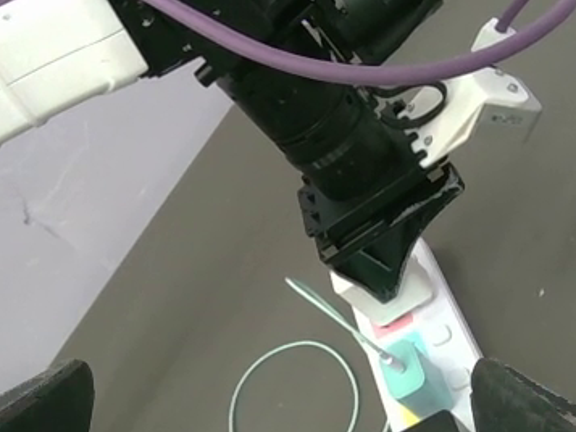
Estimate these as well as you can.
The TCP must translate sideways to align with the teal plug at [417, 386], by 0.08 metres right.
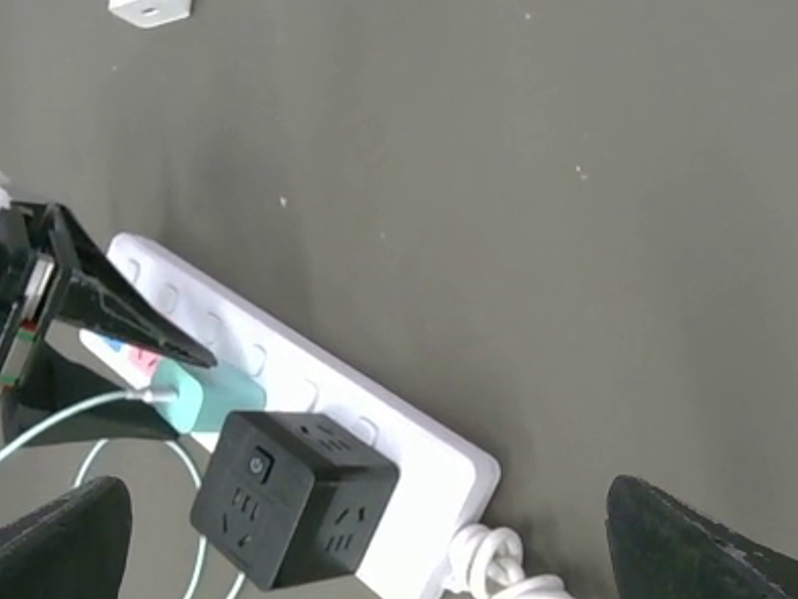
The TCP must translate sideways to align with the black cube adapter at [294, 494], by 0.03 metres left.
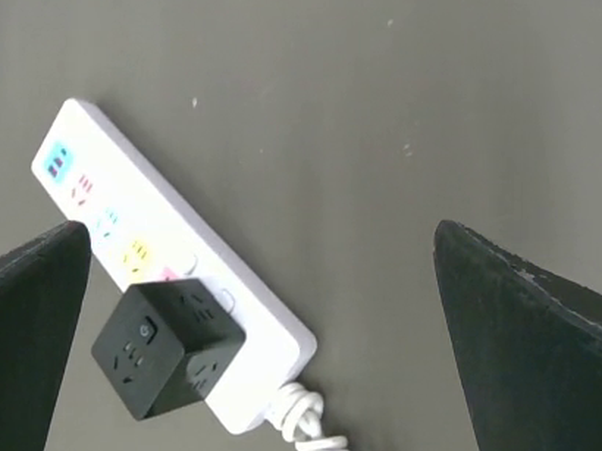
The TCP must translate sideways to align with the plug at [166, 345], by 0.06 metres left.
